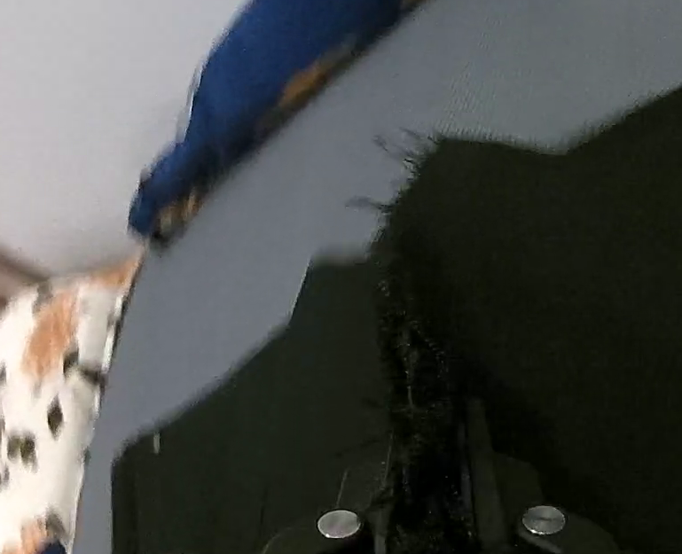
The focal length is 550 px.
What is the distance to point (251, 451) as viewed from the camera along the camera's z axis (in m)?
0.308

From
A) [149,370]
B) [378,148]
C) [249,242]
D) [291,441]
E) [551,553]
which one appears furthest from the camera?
[149,370]

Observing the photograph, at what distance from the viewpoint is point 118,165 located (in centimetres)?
83.5

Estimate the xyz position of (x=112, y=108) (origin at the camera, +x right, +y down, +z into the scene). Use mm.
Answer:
(-349, -244, 735)

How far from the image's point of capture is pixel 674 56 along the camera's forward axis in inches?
7.89

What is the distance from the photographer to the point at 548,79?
0.266 m

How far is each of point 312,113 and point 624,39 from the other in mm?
344

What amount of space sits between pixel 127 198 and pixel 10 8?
400 mm

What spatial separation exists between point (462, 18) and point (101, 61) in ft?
1.722

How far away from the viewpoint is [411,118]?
1.191 feet

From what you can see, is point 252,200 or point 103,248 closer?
point 252,200

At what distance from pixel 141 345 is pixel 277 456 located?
0.450 meters

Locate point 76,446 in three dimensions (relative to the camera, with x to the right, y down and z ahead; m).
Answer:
(-0.409, 0.250, 0.729)

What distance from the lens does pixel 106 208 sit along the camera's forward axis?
0.939 m

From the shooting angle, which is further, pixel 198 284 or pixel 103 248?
pixel 103 248

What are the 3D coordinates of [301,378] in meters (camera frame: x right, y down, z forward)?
(-0.022, 0.055, 0.293)

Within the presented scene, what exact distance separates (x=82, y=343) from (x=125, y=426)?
258 millimetres

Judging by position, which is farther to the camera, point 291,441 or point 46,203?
point 46,203

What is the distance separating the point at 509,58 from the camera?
303mm

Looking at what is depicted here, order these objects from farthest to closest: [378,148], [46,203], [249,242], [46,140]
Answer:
[46,203] > [46,140] > [249,242] > [378,148]

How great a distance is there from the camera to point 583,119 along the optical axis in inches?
9.16

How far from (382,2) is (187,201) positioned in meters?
0.407

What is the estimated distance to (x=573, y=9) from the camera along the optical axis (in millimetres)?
273
